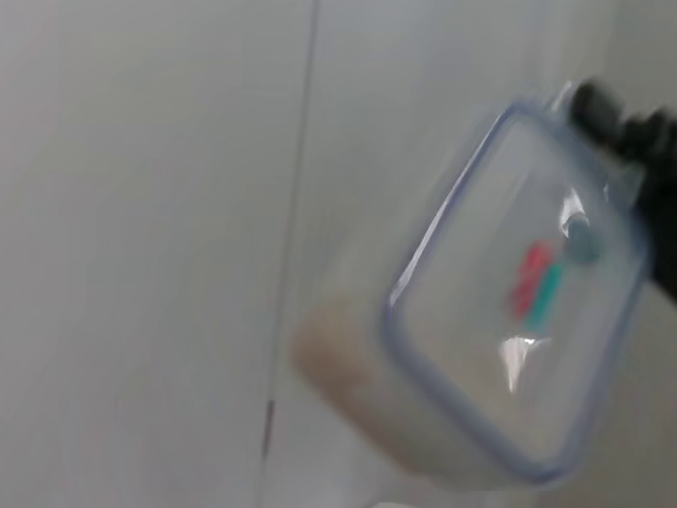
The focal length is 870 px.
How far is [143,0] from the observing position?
1.480ft

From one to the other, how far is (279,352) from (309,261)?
0.074m

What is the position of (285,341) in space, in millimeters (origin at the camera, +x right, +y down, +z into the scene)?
(-40, 65, 647)

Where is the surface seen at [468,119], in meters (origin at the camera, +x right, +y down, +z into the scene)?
(0.139, -0.143, 0.940)

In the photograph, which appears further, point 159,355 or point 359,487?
point 359,487

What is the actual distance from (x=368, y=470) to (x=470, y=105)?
0.397 m

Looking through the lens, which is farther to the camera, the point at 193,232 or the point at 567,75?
the point at 567,75

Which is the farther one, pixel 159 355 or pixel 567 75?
pixel 567 75

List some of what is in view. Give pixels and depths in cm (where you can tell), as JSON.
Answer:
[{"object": "lunch box", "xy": [513, 298]}, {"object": "pale wall", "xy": [90, 229], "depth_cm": 43.9}]

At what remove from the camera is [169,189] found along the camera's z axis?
0.493 meters

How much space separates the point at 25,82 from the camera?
38.9 centimetres

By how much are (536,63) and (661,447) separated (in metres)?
0.798

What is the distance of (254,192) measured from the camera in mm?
574

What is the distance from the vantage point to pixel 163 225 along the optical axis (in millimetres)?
492

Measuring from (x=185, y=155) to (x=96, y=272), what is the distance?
9.2cm

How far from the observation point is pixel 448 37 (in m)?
0.849

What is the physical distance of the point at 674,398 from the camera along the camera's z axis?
1.563 meters

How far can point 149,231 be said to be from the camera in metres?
0.482
